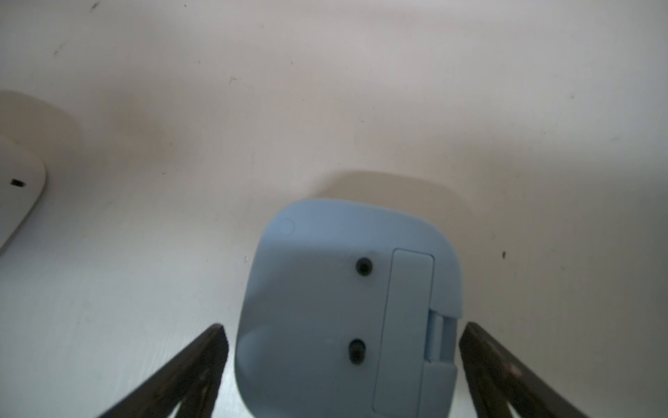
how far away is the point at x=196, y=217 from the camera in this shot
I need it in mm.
approximately 142 mm
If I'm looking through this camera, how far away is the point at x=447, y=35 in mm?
approximately 160 mm
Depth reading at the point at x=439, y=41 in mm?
approximately 160 mm
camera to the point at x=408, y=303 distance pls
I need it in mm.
approximately 93 mm
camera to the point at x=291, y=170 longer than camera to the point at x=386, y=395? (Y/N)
Y
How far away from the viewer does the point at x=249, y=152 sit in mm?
approximately 148 mm
